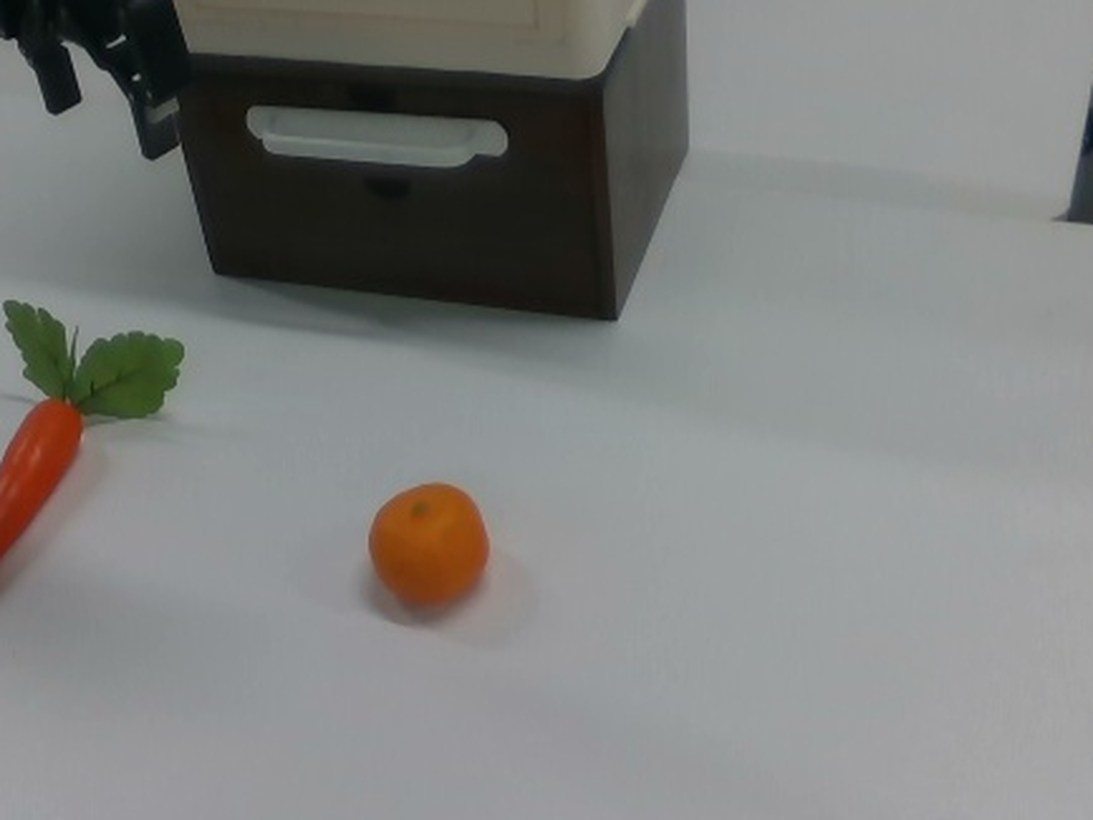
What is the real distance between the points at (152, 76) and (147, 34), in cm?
2.3
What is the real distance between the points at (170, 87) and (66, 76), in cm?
12.2
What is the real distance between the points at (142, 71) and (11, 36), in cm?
12.9
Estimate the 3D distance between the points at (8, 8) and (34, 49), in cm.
2.8
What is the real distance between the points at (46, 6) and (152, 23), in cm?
7.9
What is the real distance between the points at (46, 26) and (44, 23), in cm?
0.2
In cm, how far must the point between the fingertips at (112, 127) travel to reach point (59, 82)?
4.7
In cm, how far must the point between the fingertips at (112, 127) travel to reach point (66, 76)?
4.8
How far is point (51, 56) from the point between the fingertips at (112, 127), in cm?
5.6
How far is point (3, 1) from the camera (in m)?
0.876
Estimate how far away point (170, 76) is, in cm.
81.2
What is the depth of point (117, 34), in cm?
83.3
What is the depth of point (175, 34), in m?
0.806
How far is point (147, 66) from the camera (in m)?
0.798
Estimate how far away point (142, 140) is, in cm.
84.4
